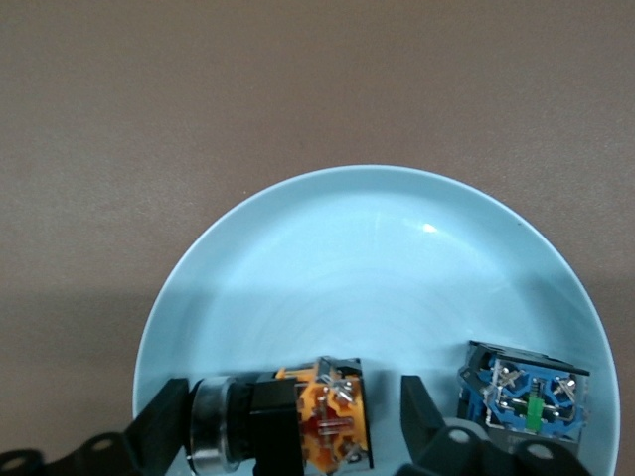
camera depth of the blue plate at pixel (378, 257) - 6.4 inches
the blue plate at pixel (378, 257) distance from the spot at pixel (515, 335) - 2.5 inches
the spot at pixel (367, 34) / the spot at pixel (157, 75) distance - 3.8 inches
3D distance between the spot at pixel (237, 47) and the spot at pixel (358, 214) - 3.7 inches
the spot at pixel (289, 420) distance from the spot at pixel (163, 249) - 3.7 inches
